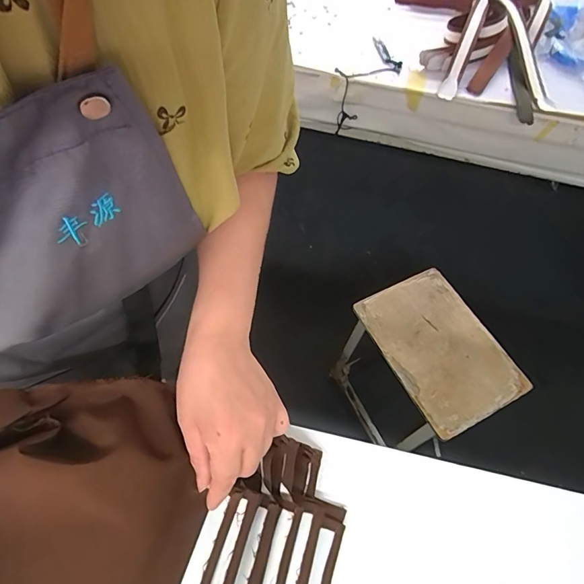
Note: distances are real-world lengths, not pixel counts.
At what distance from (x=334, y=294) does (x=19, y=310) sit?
5.021 ft

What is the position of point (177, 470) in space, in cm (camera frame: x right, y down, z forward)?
(-9.3, 14.5, 31.9)

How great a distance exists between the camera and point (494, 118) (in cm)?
85.3

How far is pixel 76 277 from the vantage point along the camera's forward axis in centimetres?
24.0

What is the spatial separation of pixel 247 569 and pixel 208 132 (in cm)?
34.5

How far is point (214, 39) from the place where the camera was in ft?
0.672

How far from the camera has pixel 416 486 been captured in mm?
376

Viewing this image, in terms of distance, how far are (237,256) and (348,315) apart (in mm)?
1389

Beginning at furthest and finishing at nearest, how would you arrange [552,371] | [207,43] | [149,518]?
[552,371] > [149,518] > [207,43]

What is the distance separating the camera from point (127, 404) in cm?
31.9

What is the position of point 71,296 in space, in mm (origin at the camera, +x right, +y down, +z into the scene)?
(-137, 3, 246)

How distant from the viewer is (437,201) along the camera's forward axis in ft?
5.589

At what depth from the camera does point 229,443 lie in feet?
0.955

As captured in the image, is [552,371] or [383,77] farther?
[552,371]

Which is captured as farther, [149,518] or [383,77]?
[383,77]

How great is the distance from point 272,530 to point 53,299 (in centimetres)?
26.1

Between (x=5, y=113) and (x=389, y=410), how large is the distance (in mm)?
1212

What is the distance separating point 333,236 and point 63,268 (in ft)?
5.221

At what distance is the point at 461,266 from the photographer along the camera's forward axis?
1.664 metres

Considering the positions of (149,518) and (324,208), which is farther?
(324,208)

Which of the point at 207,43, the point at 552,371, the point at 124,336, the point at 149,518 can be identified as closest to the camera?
the point at 207,43

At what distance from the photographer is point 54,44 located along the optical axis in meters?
0.174

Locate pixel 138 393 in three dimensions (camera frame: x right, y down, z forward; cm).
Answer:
(-12.6, 8.4, 32.4)
